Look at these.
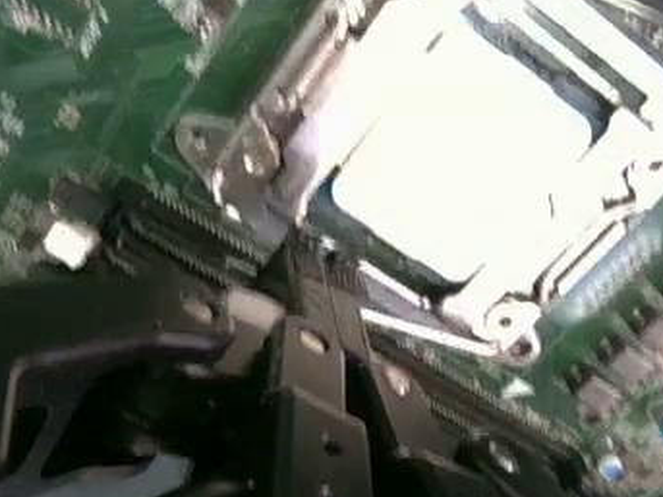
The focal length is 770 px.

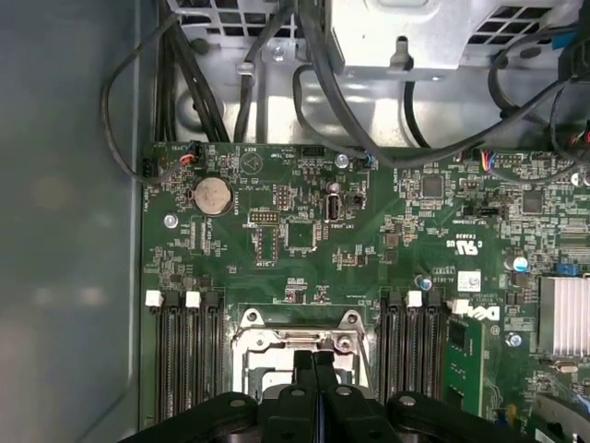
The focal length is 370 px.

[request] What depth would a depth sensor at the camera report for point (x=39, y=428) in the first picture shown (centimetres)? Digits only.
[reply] 8.7
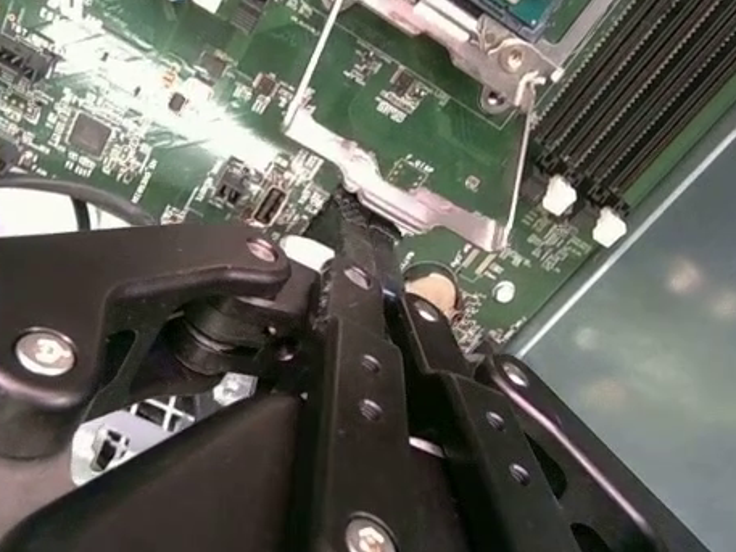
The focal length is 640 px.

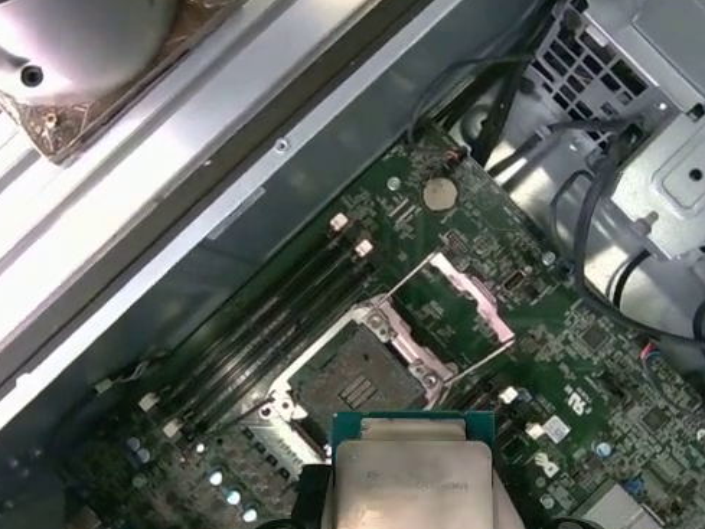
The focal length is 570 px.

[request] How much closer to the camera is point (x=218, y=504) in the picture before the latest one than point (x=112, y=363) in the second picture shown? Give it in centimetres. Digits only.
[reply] 11.2
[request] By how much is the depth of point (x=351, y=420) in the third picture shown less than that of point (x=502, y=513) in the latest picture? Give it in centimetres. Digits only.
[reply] 5.9
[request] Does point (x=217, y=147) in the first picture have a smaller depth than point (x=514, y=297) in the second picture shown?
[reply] yes
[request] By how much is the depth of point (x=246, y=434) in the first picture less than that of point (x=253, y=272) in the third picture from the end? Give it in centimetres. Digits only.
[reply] 10.3
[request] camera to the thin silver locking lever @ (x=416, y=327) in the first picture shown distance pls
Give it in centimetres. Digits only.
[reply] 18.8
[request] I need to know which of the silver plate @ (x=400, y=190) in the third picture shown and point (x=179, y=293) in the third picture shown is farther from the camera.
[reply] silver plate @ (x=400, y=190) in the third picture shown
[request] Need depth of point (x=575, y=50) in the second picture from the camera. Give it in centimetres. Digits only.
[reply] 15.4
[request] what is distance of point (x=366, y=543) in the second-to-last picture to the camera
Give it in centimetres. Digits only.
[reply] 6.3
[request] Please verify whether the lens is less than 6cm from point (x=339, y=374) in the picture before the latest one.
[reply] no
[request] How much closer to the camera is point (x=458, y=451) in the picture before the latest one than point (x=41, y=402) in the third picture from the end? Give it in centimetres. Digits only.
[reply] 3.4
